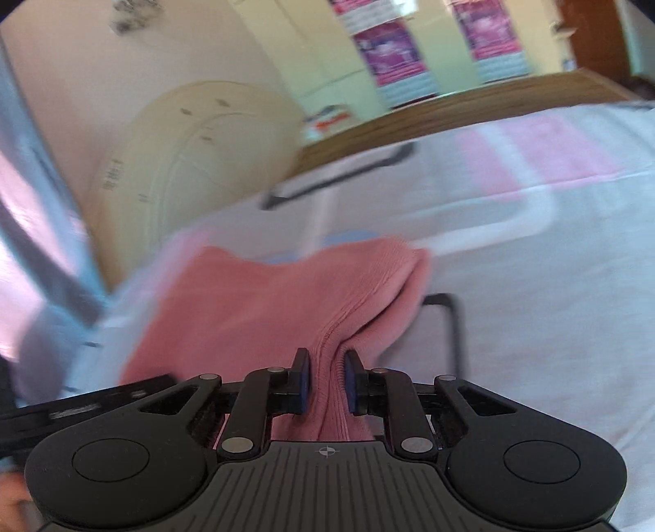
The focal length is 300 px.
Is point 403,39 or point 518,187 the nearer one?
point 518,187

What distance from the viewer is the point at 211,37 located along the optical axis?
50.14 inches

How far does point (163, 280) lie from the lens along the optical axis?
46.0cm

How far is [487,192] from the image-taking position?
9.68 inches

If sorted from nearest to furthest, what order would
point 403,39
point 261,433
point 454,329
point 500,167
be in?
point 261,433 < point 454,329 < point 500,167 < point 403,39

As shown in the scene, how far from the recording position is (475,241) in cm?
21.5

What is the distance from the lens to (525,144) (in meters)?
0.260

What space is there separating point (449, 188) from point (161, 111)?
1.168m

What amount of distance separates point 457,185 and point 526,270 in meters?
0.131

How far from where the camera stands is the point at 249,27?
1588 millimetres

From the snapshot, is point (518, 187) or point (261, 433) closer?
point (261, 433)

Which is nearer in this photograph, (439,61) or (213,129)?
(213,129)

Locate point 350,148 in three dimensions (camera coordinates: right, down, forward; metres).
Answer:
(0.117, -0.708, 1.484)

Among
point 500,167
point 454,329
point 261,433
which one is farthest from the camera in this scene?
point 500,167

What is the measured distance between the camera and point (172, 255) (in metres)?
0.517

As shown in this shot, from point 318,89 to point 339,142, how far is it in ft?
2.376

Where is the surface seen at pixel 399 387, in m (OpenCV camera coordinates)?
(0.021, 0.031, 0.084)

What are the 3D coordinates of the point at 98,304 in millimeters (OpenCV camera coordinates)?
(-549, 49, 580)

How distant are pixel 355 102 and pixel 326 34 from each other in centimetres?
57.8

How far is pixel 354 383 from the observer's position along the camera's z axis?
0.100 meters

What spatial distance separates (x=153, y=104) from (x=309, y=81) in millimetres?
1398

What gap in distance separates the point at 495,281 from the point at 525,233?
2.15 inches

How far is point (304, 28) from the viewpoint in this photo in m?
1.578
